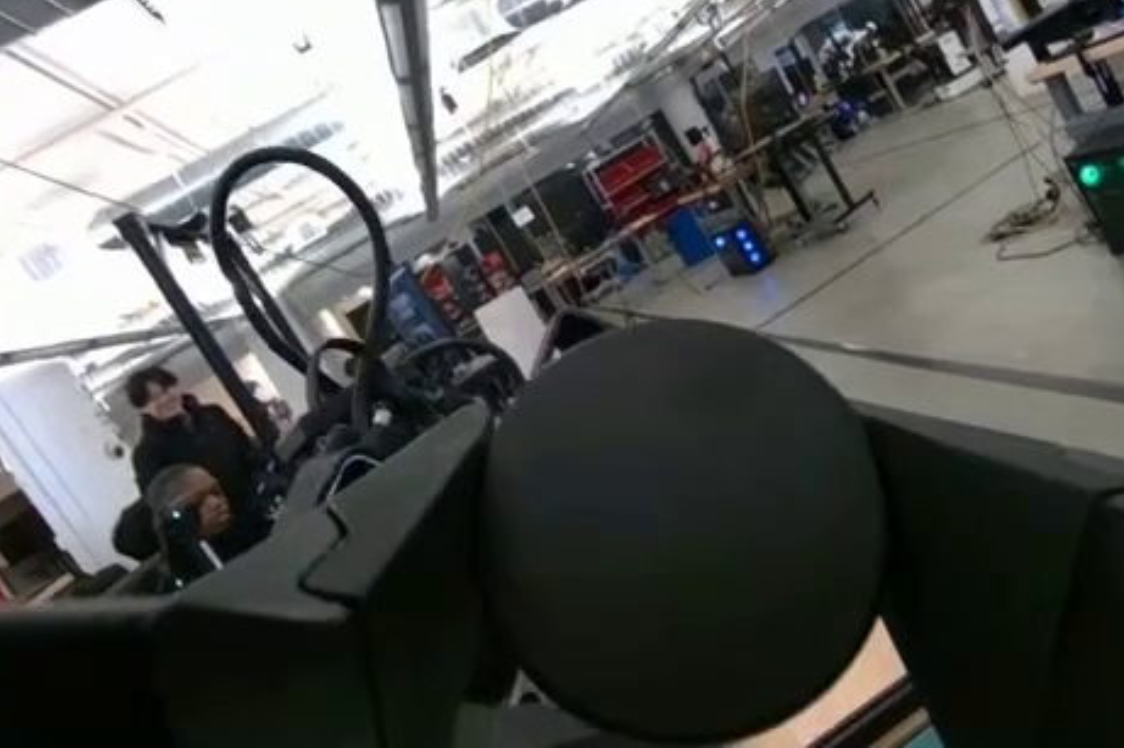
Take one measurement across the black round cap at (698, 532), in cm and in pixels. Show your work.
Actual size ≈ 4.2 cm
Endpoints: (483, 532), (881, 532)
Size in the image = 881 − 483 = 398 px
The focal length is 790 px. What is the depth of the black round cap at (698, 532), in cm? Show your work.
Distance = focal length × actual size / size in the image = 790 × 4.2 / 398 = 8.3 cm
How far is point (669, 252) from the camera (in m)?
6.02
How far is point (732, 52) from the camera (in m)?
5.69
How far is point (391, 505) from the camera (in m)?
0.07
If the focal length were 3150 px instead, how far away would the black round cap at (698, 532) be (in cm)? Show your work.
Distance = focal length × actual size / size in the image = 3150 × 4.2 / 398 = 33.2 cm
